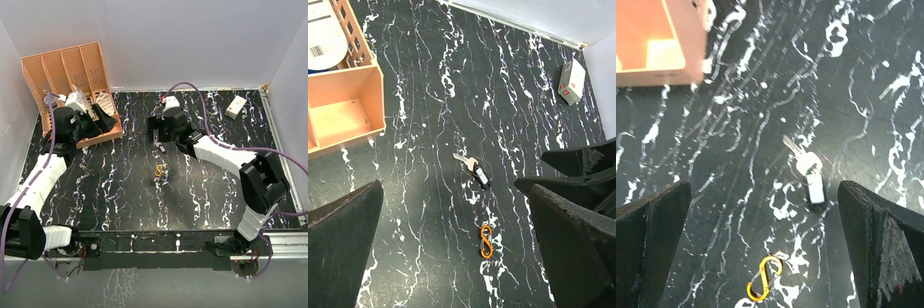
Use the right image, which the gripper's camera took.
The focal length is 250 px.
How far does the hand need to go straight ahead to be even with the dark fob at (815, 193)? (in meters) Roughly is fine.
0.06
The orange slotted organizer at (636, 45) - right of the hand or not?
Nope.
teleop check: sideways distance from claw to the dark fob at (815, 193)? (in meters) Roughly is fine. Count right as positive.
0.05
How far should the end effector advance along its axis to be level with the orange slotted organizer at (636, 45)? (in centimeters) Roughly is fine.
23
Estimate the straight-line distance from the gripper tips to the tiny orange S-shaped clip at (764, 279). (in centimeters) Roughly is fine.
16
